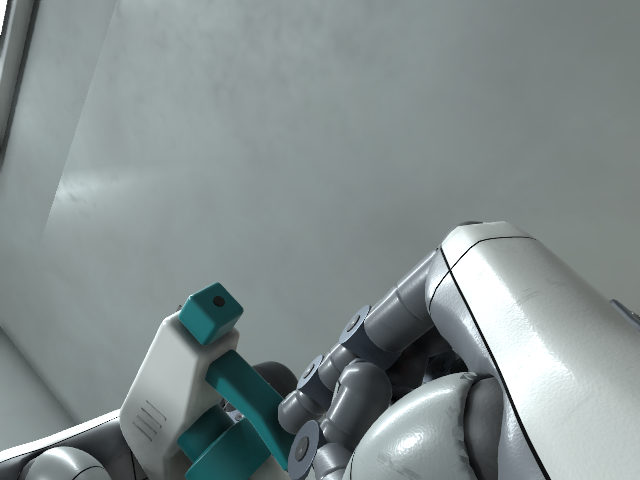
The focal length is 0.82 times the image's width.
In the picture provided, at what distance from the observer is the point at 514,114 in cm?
59.2

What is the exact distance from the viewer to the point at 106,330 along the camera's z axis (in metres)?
1.150

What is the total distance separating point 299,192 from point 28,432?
988mm

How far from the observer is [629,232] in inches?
22.28

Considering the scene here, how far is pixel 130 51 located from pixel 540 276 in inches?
35.59

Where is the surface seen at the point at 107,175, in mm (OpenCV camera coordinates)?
(-400, -121, 997)

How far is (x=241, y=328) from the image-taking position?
924 mm

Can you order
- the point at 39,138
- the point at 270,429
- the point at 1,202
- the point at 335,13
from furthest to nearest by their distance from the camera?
the point at 1,202 → the point at 39,138 → the point at 335,13 → the point at 270,429

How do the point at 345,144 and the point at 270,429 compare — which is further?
the point at 345,144

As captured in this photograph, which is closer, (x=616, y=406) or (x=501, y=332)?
(x=616, y=406)

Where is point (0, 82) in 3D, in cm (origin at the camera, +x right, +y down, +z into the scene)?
(-62.4, -30.8, 103.6)

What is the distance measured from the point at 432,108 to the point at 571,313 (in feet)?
1.894

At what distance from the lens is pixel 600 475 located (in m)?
0.069

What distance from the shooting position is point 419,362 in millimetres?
173

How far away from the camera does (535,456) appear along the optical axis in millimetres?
77

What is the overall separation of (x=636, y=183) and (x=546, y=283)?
20.92 inches

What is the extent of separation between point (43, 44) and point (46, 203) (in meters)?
0.328

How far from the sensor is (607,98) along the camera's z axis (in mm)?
542

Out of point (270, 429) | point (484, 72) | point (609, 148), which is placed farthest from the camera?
point (484, 72)

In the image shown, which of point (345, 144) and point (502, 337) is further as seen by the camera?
point (345, 144)

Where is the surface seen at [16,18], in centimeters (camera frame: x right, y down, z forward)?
(-55.0, -40.2, 96.1)

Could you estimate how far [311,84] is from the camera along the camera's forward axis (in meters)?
0.716

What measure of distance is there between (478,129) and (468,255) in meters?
0.533
